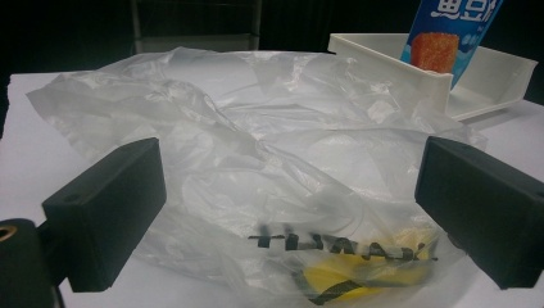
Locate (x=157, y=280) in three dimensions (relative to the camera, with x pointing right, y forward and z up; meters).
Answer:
(-0.071, 0.171, -0.078)

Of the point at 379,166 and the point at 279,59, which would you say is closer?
the point at 379,166

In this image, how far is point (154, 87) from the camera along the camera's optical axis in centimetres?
17.0

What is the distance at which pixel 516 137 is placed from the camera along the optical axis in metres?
0.38

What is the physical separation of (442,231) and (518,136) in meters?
0.33

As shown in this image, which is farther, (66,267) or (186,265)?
(186,265)

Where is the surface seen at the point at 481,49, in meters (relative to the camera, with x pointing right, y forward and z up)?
(0.372, 0.490, 0.186)

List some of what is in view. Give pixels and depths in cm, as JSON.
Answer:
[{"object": "bag", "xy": [276, 186], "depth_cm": 14.8}]

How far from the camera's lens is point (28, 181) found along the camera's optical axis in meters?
0.23

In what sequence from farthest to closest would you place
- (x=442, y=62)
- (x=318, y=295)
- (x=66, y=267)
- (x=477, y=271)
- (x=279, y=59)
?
(x=442, y=62), (x=279, y=59), (x=477, y=271), (x=318, y=295), (x=66, y=267)

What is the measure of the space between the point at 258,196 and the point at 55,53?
1.87m

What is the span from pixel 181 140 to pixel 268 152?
5.7cm

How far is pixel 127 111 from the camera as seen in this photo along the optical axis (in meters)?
0.16

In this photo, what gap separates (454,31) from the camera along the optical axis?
1.286 feet

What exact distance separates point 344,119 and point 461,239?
0.822ft

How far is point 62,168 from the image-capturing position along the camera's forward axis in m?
0.25

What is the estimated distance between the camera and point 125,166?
71 millimetres

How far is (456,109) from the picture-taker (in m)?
0.44
